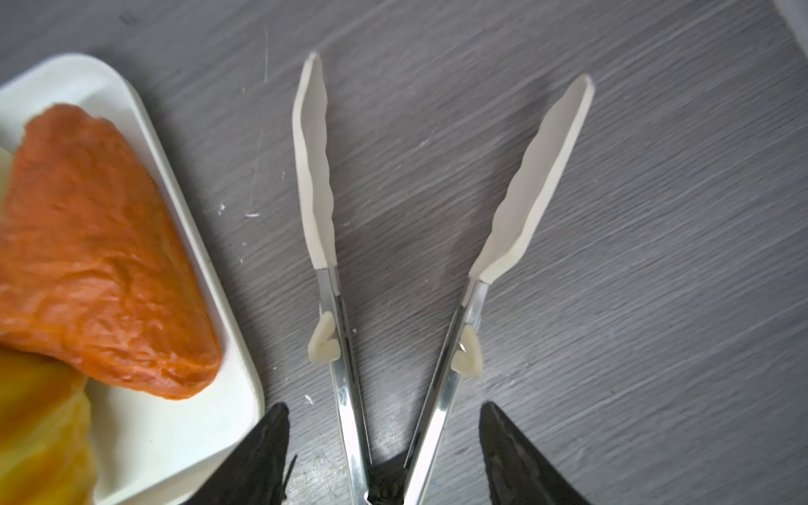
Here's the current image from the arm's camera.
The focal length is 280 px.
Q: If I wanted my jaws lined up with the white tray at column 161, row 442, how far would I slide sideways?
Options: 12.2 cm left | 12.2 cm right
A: 12.2 cm left
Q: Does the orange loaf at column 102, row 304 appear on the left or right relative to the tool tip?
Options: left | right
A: left
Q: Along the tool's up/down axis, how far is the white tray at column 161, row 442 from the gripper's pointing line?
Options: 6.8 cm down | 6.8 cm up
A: 6.8 cm down
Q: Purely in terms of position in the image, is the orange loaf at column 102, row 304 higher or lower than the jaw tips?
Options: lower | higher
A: higher
